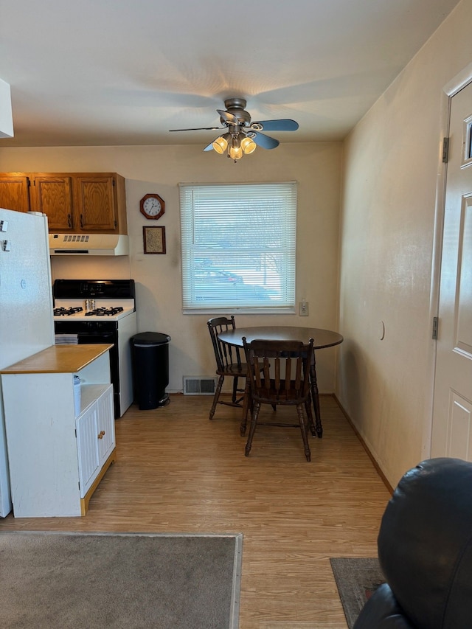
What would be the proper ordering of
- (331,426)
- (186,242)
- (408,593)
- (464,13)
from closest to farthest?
(408,593) < (464,13) < (331,426) < (186,242)

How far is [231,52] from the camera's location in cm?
215

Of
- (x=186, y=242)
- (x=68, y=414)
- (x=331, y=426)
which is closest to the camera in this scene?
(x=68, y=414)

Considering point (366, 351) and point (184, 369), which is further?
point (184, 369)

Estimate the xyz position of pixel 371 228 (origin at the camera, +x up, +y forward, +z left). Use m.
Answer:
(0.66, 3.00, -1.04)

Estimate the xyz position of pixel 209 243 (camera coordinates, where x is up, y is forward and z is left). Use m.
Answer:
(0.75, 4.14, 0.29)

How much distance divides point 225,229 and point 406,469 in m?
2.80

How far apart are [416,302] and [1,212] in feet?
7.90

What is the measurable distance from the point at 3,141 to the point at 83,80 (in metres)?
1.96

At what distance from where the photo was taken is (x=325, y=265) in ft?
13.6

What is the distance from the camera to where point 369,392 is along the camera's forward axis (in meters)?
3.05

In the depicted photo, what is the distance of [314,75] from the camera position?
8.00 feet

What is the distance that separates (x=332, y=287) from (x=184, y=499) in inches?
104

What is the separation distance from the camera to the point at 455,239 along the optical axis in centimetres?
176

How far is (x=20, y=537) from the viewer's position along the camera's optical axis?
6.84ft

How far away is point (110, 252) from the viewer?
149 inches

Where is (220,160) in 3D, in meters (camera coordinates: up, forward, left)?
(1.58, 4.01, 0.16)

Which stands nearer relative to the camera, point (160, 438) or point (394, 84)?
point (394, 84)

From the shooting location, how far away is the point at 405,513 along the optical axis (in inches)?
28.6

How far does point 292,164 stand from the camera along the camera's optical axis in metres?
4.01

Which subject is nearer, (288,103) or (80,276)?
(288,103)

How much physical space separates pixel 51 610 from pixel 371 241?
291 cm

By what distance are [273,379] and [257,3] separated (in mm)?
2694
